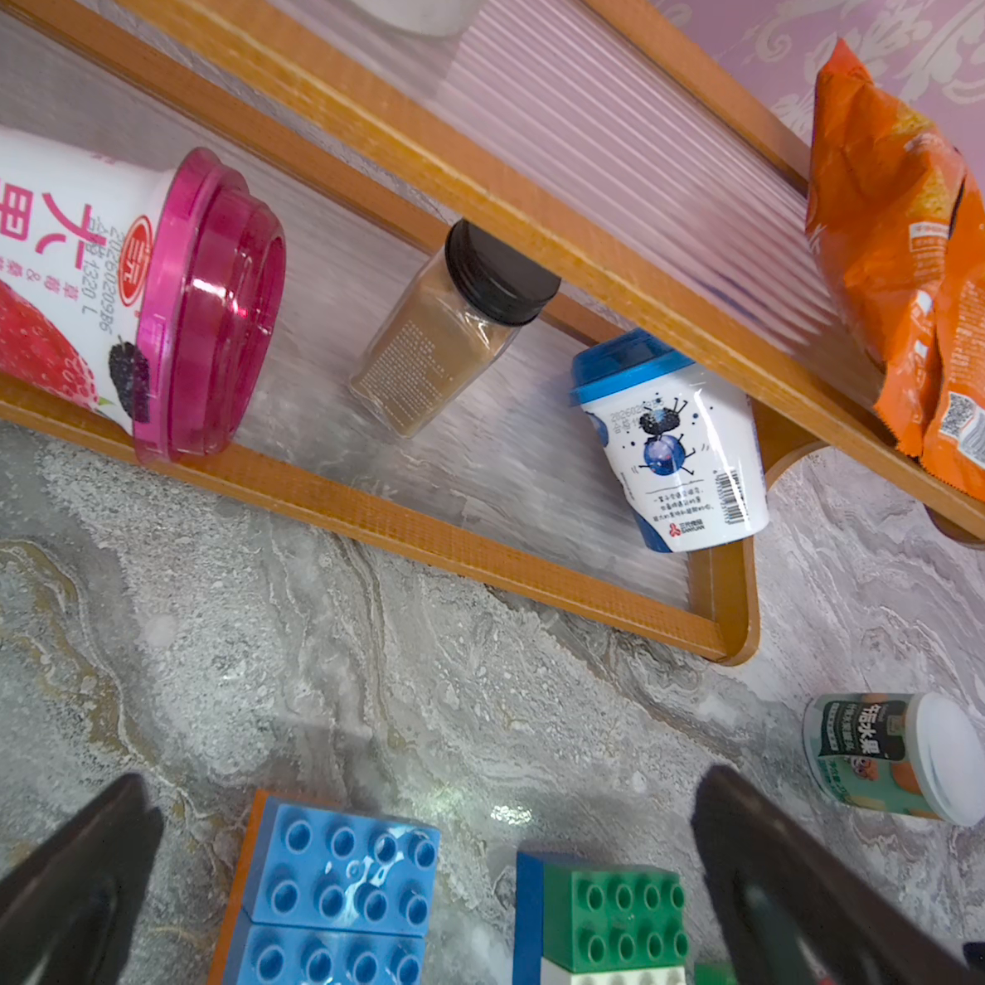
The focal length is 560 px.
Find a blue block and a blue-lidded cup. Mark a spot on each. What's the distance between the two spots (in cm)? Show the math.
Blue block: at (342, 872), depth ~ 19.0 cm
Blue-lidded cup: at (668, 416), depth ~ 28.7 cm
Offset in the image plane ~ 21.8 cm
Depth offset = 28.7 - 19.0 = 9.7 cm
Distance = sqrt(offset in the image plane**2 + depth offset**2) = sqrt(21.8**2 + 9.7**2) = 23.9 cm
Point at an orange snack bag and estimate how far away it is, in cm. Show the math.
Position in the image: (884, 167)
Opposite edges: (811, 244), (943, 253)
Span in pixels = sqrt((943 - 811)**2 + (253 - 244)**2) = 132 px
Real span ~ 4.9 cm
Depth = focal length * real span / span in pixels = 560 * 4.9 / 132 = 20.8 cm
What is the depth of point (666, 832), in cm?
30.6
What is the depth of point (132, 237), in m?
0.156
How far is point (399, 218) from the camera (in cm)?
31.7
